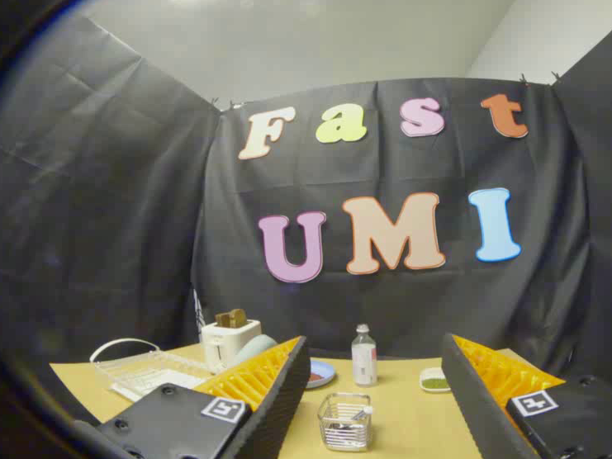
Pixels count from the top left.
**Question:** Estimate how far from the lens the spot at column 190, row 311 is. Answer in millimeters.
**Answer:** 1080 mm

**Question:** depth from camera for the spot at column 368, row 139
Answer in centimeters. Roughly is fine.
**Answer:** 106 cm

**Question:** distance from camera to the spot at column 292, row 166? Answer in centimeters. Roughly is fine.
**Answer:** 115 cm

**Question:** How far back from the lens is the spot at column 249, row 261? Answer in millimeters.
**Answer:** 1118 mm

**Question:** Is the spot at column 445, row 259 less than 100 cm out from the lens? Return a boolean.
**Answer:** true

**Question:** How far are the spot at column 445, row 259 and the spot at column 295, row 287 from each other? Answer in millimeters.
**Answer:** 575 mm

